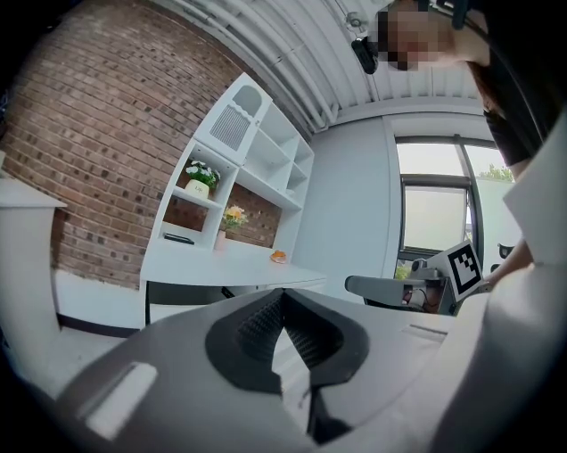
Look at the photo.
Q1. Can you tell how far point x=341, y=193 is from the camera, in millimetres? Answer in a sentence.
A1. From the lens, point x=341, y=193 is about 1373 mm away.

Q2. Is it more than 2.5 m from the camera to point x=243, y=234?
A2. No.

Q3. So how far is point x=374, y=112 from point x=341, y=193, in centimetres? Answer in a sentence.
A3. Going straight from point x=374, y=112 to point x=341, y=193 covers 130.7 cm.

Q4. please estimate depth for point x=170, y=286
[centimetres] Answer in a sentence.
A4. Point x=170, y=286 has a depth from the camera of 23.2 cm.

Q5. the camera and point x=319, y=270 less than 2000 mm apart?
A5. Yes.

